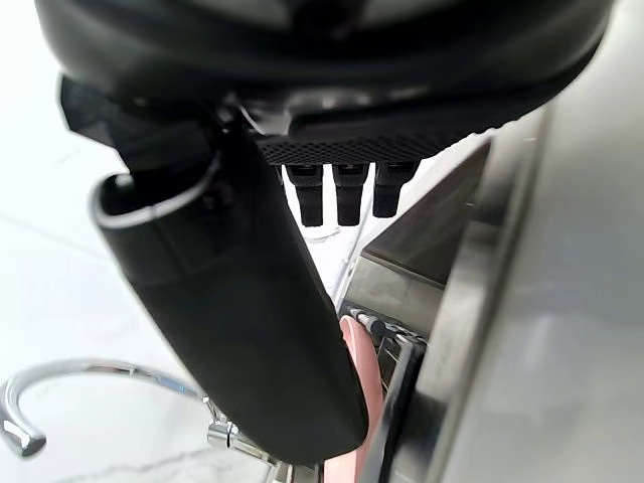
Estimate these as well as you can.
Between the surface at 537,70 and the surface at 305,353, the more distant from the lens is the surface at 305,353.
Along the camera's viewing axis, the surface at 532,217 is 75 mm out.
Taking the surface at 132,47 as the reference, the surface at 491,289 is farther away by 37 mm.
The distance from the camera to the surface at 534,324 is 64 mm.
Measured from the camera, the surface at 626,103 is 62 mm away.
